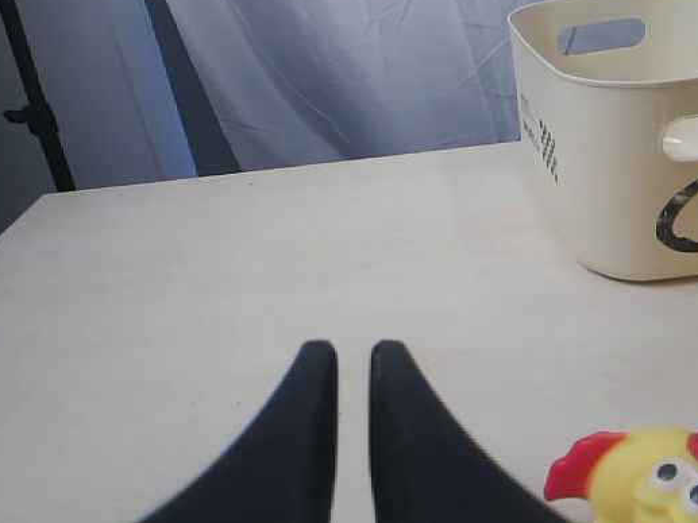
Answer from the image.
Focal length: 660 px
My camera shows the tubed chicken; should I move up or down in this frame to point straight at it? Down.
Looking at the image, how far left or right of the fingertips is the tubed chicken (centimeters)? Right 11.2 cm.
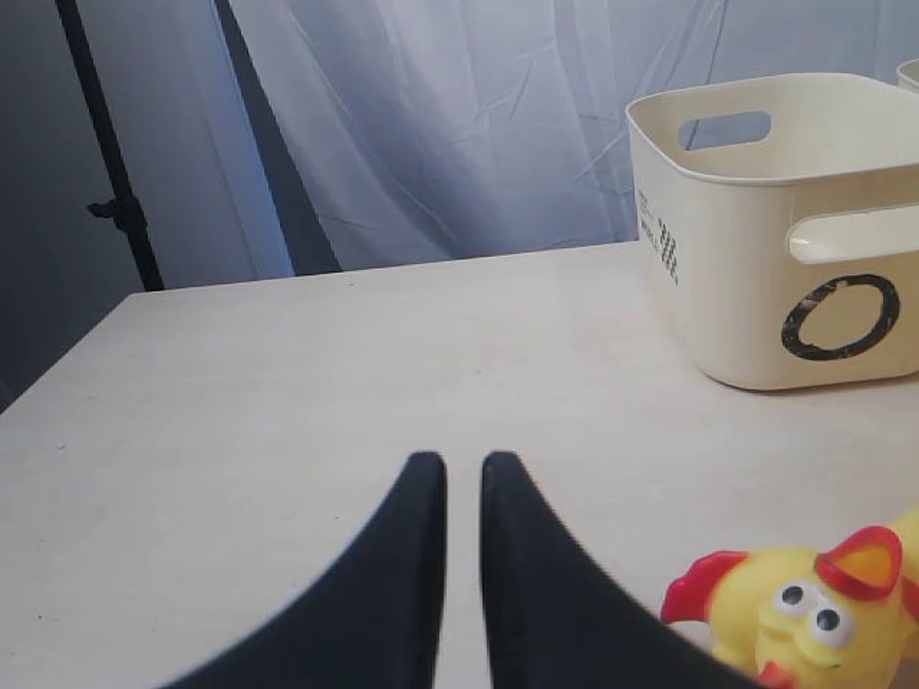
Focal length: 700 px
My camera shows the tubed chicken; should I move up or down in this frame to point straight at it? Down.
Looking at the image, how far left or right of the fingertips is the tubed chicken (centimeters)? Right 11.1 cm.
